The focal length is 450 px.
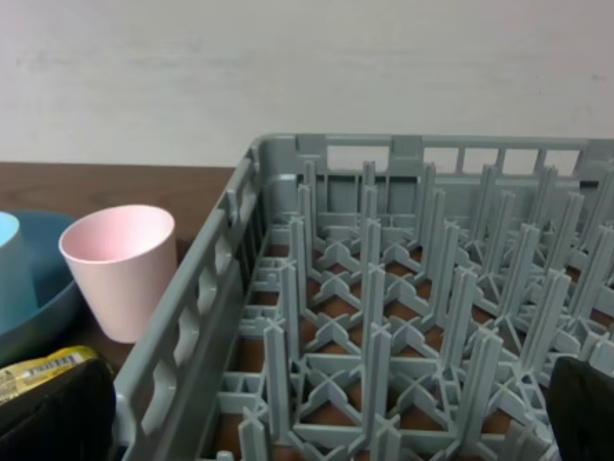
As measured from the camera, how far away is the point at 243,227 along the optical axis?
1.160 feet

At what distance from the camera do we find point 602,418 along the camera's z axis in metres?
0.075

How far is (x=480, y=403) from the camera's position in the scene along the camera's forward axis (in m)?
0.237

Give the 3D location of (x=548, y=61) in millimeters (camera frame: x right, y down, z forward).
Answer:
(282, -198, 511)

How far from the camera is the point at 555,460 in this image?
0.763ft

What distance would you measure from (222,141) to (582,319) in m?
0.470

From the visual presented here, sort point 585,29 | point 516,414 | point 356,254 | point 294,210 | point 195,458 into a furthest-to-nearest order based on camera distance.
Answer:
point 585,29, point 294,210, point 356,254, point 516,414, point 195,458

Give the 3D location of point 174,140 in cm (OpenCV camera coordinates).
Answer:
(-18.1, -12.4, 62.2)

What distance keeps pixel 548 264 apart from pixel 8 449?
0.396 meters

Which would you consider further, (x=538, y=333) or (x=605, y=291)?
(x=605, y=291)

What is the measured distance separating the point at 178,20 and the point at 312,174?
11.03 inches

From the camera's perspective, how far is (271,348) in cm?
24.0

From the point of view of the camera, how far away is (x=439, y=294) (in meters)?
0.335

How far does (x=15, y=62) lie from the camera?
595 mm

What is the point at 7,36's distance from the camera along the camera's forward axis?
579mm

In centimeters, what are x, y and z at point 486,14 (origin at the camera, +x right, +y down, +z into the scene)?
(20.3, -24.4, 49.7)

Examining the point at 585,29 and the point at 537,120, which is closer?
the point at 585,29

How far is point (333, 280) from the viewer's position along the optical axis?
37.1 cm

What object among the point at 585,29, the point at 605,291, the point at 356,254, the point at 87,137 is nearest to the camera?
the point at 605,291

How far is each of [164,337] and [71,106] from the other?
52.5cm

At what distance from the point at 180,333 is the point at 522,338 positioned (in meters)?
0.248

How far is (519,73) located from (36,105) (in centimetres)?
63.1
